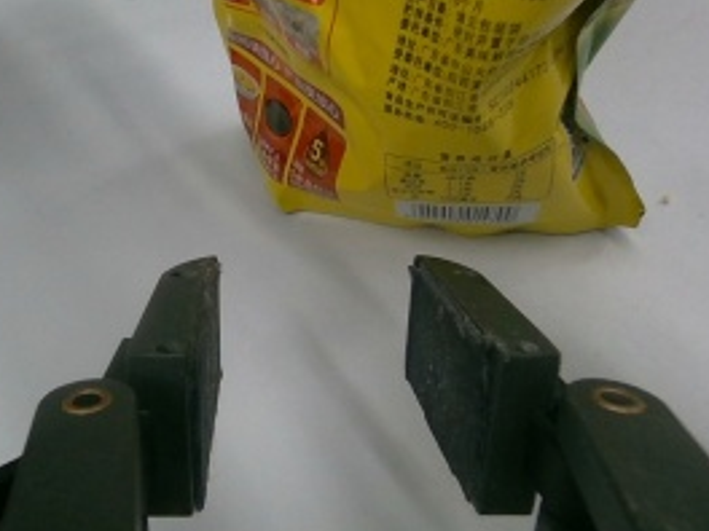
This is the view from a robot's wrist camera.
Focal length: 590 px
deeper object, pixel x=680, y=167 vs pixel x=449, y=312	Pixel x=680, y=167.
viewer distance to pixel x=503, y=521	5.1 in.
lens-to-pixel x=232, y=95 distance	8.4 in.
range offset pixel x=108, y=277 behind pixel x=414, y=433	1.3 in.
